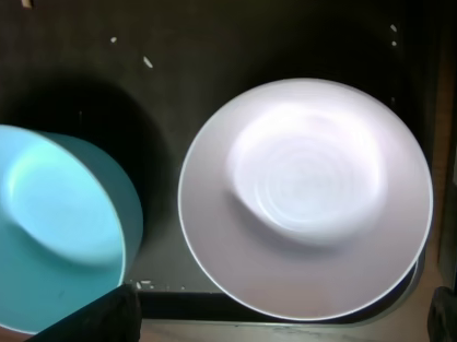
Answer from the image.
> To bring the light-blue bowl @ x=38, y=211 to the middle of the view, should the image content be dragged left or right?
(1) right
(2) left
(1)
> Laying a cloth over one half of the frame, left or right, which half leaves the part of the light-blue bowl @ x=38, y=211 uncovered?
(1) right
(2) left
(1)
